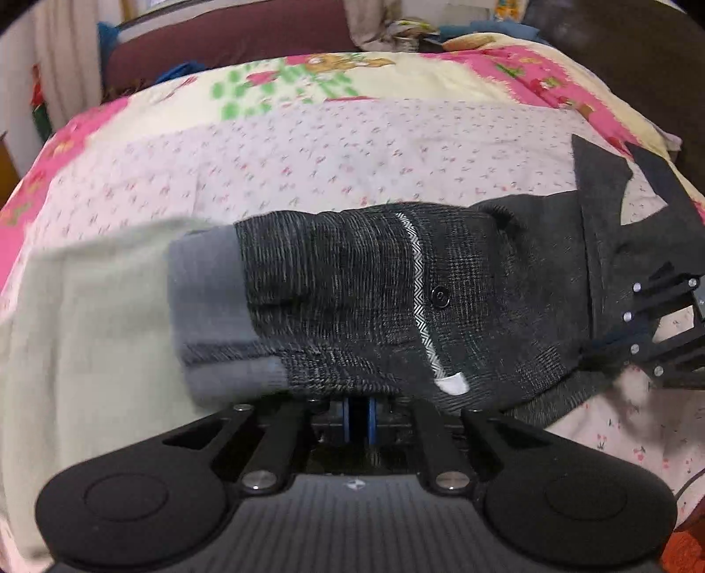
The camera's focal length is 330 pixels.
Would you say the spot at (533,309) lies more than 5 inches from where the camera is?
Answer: Yes.
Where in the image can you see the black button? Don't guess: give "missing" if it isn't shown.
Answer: (439,296)
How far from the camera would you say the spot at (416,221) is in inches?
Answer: Around 8.3 inches.
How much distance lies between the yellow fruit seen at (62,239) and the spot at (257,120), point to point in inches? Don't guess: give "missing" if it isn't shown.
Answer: missing
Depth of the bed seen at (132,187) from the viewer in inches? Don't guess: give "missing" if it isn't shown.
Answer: Around 13.8 inches.
